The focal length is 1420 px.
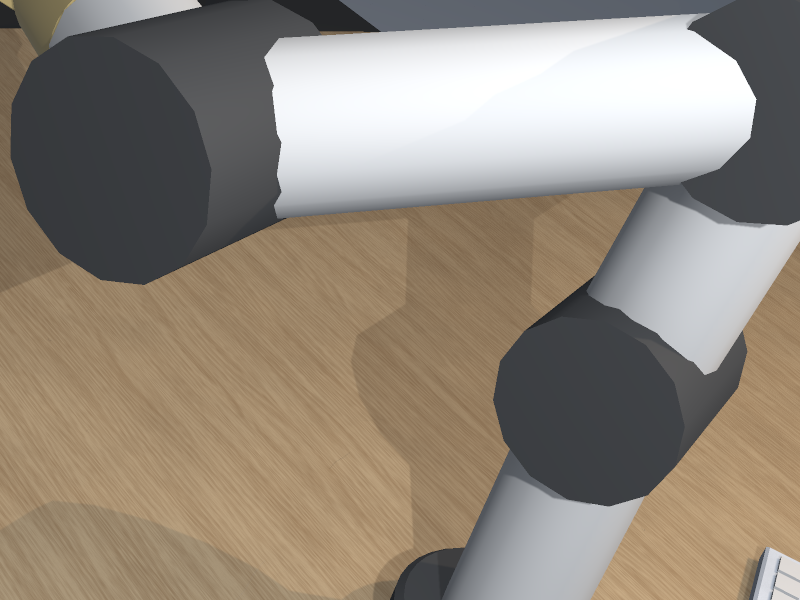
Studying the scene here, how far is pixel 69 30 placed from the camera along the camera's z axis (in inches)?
21.49

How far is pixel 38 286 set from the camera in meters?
0.913

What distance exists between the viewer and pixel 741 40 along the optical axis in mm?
534

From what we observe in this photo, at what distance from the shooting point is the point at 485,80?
51.7 centimetres

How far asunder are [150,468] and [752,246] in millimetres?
376

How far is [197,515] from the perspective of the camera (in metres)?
0.777

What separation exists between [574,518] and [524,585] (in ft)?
0.152

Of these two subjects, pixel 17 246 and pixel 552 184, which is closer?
pixel 552 184

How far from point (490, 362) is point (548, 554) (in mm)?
358

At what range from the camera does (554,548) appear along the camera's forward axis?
0.664 metres

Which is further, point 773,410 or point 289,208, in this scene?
point 773,410

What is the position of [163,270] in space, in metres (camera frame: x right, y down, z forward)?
(-0.081, -0.010, 0.490)

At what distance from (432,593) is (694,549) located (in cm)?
24.1

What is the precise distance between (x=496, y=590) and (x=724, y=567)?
265 millimetres

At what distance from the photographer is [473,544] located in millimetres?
700

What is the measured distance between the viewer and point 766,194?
54.7 cm

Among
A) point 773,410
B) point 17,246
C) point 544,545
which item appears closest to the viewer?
point 544,545

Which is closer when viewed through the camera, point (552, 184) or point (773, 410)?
point (552, 184)

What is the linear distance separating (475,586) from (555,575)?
0.044 metres

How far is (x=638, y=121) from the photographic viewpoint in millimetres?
530

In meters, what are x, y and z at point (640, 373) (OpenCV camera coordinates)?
(0.101, 0.031, 0.597)

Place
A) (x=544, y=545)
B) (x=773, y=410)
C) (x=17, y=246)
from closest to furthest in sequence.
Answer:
(x=544, y=545), (x=17, y=246), (x=773, y=410)

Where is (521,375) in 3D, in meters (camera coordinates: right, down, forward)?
(0.053, 0.033, 0.625)
